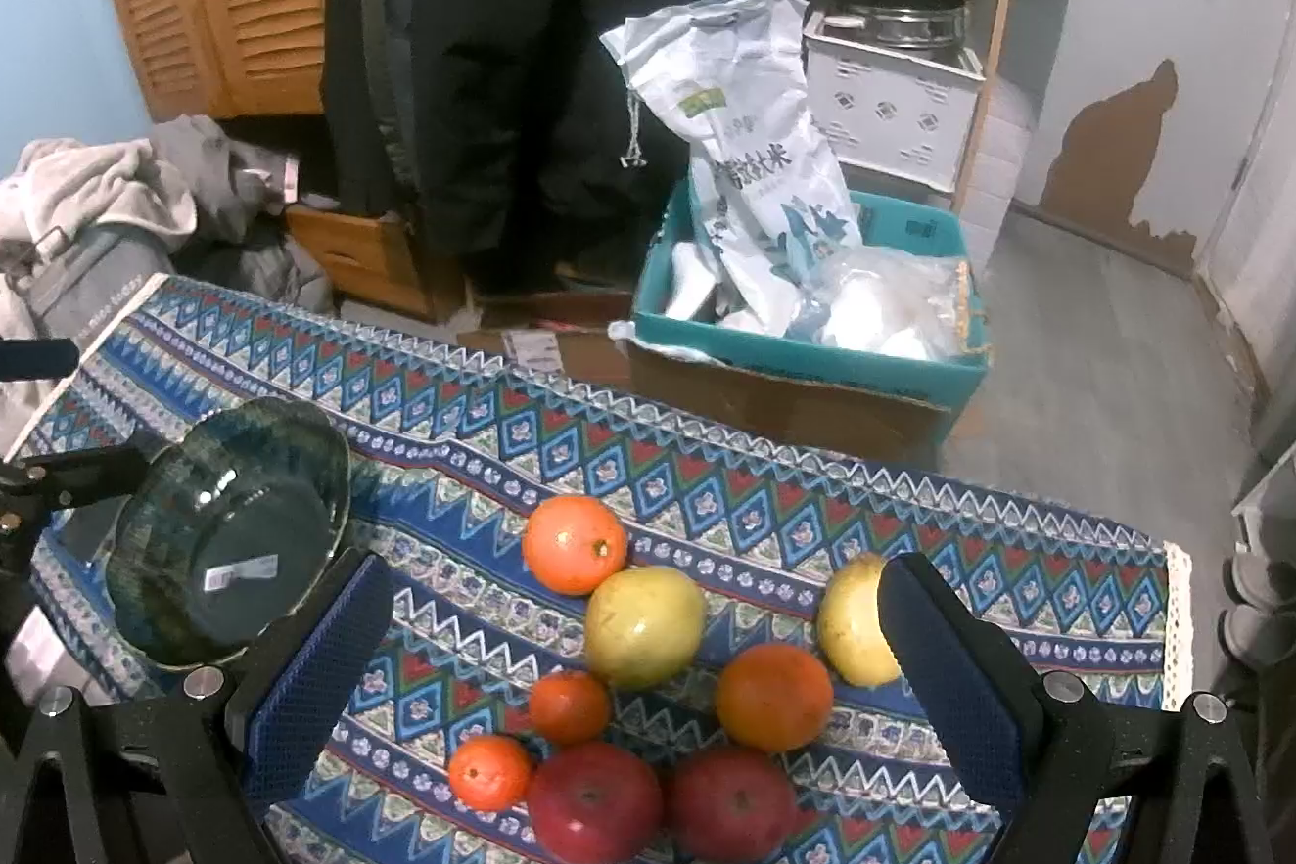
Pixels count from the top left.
Before the grasp: does the big yellow-green fruit at pixel (648, 612) fit within a 8.6 cm grip aperture? Write 1 for yes and 0 for no.
1
Does the plate at pixel (234, 519) or the orange at pixel (772, 691) sit farther from the camera?
plate
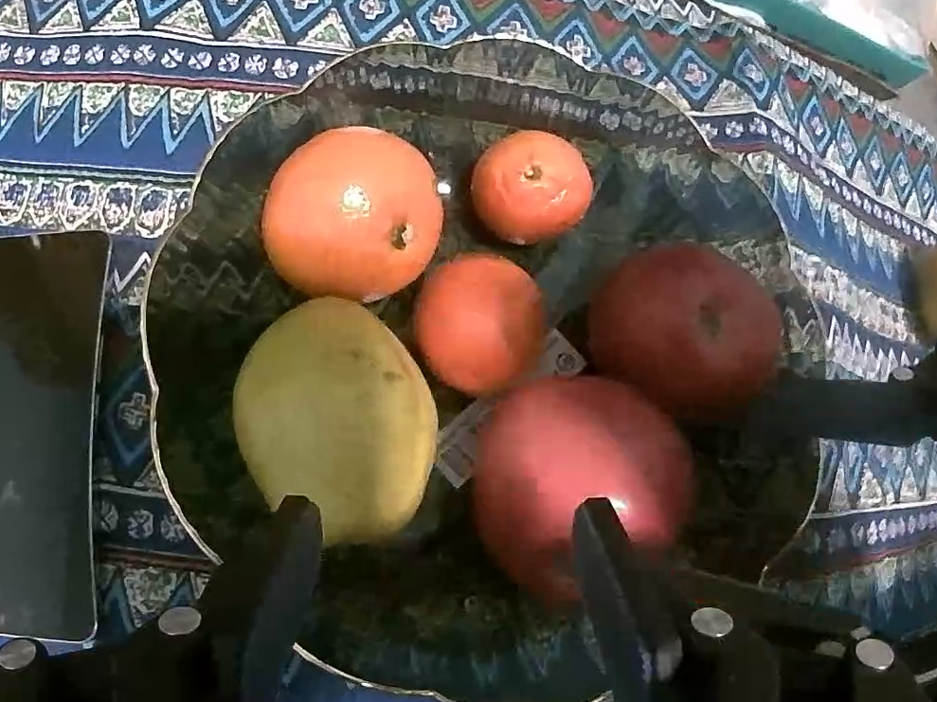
Before the grasp: does the yellow-green fruit at pixel (333, 405) fit within a 10 cm grip aperture? Write 1 for yes and 0 for no.
1
Does the yellow-green fruit at pixel (333, 405) or the dark phone sit farther from the camera?
dark phone
